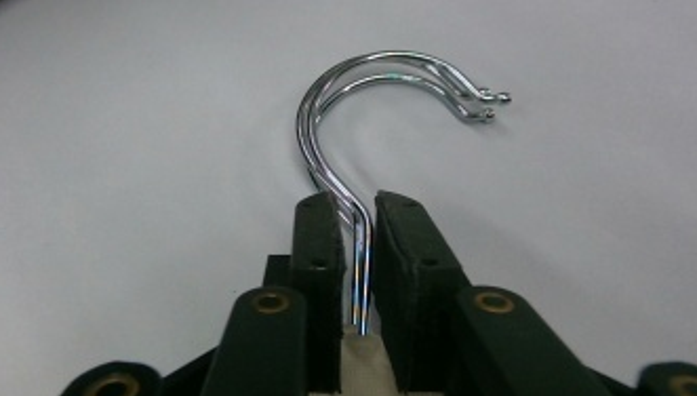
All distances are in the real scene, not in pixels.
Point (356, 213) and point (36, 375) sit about 94mm from each other.
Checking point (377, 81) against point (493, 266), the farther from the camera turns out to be point (377, 81).
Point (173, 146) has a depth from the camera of 136mm.
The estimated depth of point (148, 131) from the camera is 139mm.
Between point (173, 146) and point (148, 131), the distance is 11mm.
